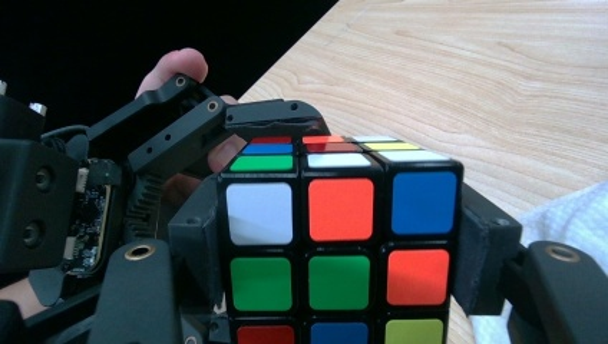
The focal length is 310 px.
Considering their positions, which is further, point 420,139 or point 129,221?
point 420,139

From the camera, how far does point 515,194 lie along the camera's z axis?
19.2 cm

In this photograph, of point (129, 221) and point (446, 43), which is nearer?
point (129, 221)

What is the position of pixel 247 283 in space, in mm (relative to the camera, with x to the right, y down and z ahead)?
(-12, 25, 69)

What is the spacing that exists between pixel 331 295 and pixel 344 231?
0.052ft

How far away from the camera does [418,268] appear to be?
2.73 inches

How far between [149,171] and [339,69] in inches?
11.21

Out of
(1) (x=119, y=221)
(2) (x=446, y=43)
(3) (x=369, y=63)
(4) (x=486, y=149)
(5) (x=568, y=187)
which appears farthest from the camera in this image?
(3) (x=369, y=63)

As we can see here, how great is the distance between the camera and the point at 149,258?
61 mm

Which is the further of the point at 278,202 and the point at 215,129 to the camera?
the point at 215,129

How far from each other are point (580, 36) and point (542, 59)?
28 millimetres

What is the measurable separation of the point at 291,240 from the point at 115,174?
3.81 inches

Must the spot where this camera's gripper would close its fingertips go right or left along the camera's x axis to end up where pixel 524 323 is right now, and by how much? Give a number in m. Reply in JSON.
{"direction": "right", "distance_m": 0.034}

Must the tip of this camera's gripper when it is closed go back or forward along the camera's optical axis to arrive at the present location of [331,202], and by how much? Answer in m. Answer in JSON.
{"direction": "back", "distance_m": 0.047}

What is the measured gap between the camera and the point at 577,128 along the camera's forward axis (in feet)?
0.639

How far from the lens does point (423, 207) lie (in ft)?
0.220

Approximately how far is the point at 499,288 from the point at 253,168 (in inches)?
2.28

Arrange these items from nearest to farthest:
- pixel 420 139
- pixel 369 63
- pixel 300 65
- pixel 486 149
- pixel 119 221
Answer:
pixel 119 221, pixel 486 149, pixel 420 139, pixel 369 63, pixel 300 65

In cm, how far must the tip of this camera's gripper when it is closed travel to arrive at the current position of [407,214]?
4.7

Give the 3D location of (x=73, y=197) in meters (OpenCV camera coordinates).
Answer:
(-0.092, 0.010, 0.124)

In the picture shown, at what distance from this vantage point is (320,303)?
0.231ft

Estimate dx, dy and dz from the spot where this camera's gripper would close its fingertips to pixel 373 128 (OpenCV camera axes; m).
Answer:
(0.056, -0.047, 0.174)

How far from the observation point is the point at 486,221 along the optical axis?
0.209 ft

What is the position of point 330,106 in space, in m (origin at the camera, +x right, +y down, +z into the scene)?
(0.030, -0.070, 0.337)

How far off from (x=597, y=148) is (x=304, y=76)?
0.299 metres

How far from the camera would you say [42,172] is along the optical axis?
10.3 cm

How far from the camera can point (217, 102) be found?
138 millimetres
